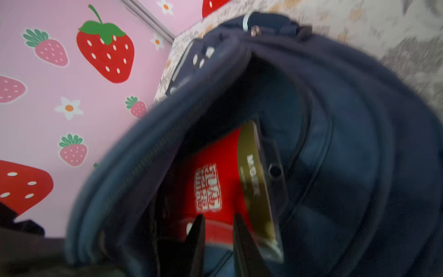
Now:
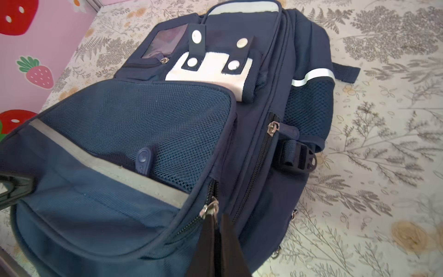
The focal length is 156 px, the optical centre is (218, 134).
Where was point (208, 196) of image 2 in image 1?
moved
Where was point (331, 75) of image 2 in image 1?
moved
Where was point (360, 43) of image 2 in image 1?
out of view
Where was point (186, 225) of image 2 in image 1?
moved
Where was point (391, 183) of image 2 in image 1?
out of view
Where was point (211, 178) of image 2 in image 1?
moved
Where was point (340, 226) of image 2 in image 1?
out of view
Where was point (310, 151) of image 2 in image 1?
moved
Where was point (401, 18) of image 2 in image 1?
out of view
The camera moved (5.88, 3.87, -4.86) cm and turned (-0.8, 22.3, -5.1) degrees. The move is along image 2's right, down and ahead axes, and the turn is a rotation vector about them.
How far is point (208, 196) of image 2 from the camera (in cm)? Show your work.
Same point in image 1: it moved, so can't triangulate
Estimated depth ≈ 10.1 cm
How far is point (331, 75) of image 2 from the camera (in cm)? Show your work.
Same point in image 1: it moved, so can't triangulate
Estimated depth ≈ 18.2 cm
